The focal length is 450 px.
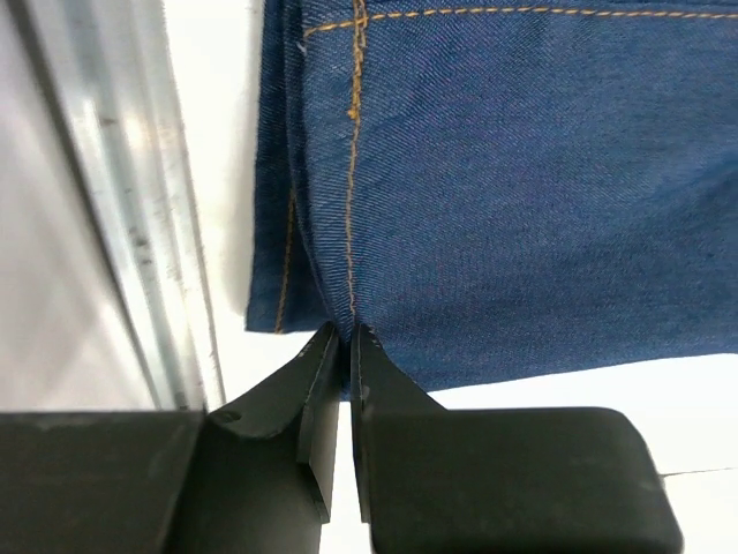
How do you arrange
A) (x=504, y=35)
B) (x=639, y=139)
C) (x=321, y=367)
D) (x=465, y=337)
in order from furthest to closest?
1. (x=465, y=337)
2. (x=639, y=139)
3. (x=504, y=35)
4. (x=321, y=367)

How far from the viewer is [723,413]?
0.322 m

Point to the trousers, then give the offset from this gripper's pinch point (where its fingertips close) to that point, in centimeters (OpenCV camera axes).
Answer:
[520,197], offset (6.2, -4.7, 0.9)

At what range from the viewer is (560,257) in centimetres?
17.6

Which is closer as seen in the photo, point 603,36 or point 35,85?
point 603,36

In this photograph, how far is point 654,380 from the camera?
0.273 m

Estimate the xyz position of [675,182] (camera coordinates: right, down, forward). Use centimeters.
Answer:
(11.6, -3.7, 16.3)

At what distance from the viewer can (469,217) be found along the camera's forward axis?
0.161m

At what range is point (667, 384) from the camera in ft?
0.920

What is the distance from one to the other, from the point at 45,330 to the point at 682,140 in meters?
0.272

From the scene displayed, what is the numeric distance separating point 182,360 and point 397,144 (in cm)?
19.8

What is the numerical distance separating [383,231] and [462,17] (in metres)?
0.066

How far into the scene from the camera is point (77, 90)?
0.163 meters

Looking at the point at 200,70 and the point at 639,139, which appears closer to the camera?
the point at 200,70

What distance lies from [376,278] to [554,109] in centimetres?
7.9

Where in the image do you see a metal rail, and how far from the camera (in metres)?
(127, 219), 0.202 metres

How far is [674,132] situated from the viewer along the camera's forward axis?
0.149 meters

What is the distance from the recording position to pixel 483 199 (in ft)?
0.517

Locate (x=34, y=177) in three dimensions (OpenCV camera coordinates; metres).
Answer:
(-0.126, -0.041, 0.171)
